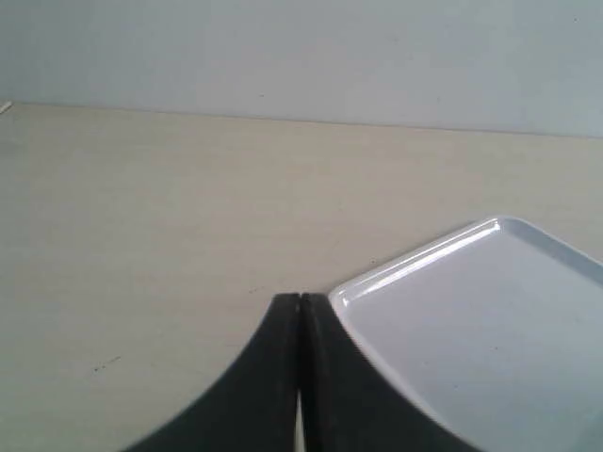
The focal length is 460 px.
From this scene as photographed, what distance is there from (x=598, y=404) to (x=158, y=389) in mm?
296

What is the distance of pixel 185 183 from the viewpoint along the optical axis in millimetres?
521

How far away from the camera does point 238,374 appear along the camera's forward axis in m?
0.079

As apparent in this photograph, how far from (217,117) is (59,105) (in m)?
0.225

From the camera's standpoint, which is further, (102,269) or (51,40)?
(51,40)

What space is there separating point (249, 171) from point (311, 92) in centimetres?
18.6

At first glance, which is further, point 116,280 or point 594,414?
point 116,280

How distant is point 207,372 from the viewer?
0.318 metres

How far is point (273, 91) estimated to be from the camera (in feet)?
2.191

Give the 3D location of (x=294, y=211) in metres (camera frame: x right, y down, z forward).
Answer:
(-0.005, 0.007, 0.489)

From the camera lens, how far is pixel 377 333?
1.167 feet

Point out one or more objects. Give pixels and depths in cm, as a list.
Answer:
- white tray [490, 340]: 35.8 cm

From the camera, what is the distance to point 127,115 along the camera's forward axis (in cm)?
66.6

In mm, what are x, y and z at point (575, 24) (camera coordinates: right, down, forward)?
(365, -239, 620)

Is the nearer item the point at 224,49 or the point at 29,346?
the point at 29,346

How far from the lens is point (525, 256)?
45.0cm

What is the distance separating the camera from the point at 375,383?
7.7cm

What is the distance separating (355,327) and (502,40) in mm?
477
